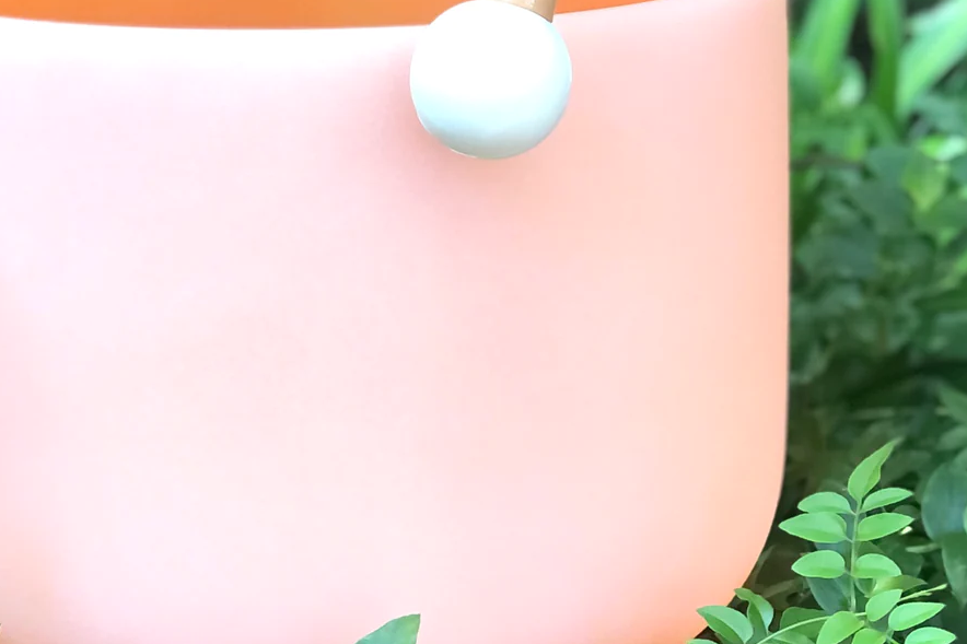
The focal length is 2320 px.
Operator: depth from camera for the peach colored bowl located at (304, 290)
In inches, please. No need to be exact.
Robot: 22
